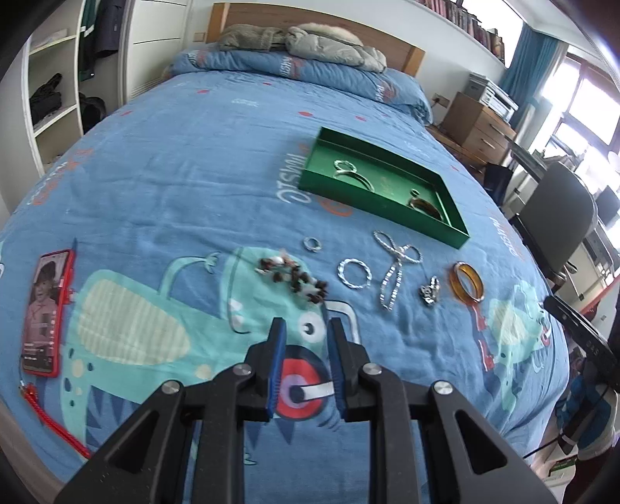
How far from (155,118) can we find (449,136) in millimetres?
2012

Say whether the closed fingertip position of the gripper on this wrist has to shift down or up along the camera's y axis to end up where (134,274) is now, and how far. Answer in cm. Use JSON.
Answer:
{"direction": "up", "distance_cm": 2.1}

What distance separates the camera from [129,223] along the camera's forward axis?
0.775 ft

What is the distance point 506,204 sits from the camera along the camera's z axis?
1.515 meters

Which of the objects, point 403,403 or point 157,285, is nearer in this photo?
point 403,403

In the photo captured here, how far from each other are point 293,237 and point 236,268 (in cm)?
7.9

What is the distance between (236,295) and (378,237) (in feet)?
0.667

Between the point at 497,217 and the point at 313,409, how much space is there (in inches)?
29.60

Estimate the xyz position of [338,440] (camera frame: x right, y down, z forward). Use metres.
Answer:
(0.028, 0.158, 0.165)

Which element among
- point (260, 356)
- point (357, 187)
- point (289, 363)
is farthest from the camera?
point (357, 187)

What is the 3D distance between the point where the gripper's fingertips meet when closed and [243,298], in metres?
0.111

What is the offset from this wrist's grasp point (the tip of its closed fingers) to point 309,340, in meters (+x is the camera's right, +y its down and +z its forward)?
(0.003, 0.040, 0.087)

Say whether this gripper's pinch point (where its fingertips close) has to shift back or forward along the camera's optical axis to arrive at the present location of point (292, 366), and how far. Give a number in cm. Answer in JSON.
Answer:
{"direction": "forward", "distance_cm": 7.0}

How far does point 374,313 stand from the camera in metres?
0.250

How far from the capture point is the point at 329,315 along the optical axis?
237 millimetres

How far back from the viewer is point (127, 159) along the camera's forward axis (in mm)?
308

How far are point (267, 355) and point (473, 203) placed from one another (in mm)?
697

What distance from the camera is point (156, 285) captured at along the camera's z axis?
206 millimetres

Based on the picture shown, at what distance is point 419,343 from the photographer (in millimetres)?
239

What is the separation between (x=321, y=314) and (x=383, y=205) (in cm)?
19.3

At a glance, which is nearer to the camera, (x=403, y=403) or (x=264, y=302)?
(x=403, y=403)

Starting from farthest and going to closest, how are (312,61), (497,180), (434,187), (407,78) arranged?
(497,180) → (407,78) → (312,61) → (434,187)

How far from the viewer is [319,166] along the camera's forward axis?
397mm

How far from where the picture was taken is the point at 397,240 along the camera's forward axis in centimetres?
32.5

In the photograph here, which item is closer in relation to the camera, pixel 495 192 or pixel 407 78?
pixel 407 78

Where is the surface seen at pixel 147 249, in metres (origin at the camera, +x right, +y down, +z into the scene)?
(-0.179, -0.013, 0.225)

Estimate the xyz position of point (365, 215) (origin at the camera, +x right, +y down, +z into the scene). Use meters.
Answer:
(0.087, -0.068, 0.340)
